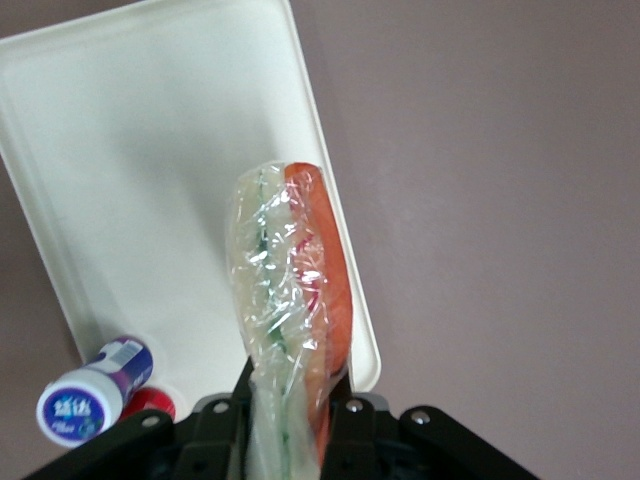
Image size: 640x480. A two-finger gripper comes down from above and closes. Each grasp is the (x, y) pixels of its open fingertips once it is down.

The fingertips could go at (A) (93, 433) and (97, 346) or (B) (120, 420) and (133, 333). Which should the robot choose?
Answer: A

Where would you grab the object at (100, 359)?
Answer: [[59, 357], [129, 418]]

